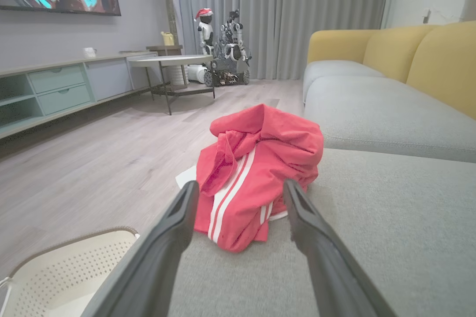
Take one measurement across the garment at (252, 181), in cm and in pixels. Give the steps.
Actual size ≈ 18.3 cm
Endpoints: (228, 250), (278, 110)
Size in pixels = √((278 - 228)² + (250 - 110)²) = 149 px
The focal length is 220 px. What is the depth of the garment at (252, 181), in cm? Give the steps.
Depth = focal length · actual size / size in pixels = 220 · 18.3 / 149 = 27.0 cm
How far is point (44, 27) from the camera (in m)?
1.63
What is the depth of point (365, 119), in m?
0.65
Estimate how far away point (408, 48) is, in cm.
132.8
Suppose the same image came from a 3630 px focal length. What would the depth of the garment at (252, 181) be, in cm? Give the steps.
Depth = focal length · actual size / size in pixels = 3630 · 18.3 / 149 = 445.8 cm
